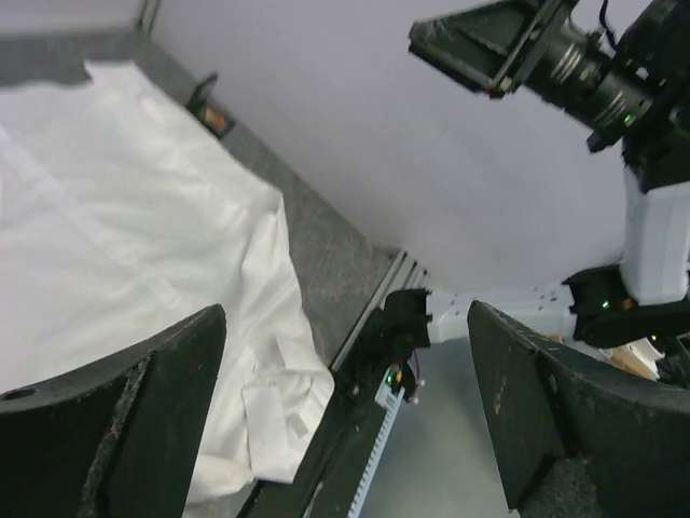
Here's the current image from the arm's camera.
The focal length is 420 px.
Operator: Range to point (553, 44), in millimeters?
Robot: 337mm.
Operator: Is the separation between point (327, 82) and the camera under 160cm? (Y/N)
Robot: Y.
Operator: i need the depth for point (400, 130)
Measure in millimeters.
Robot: 797mm.
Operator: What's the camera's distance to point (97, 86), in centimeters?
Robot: 67.7cm.
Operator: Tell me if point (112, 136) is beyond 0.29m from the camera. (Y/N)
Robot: Y.
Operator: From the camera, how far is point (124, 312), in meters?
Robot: 0.504m.
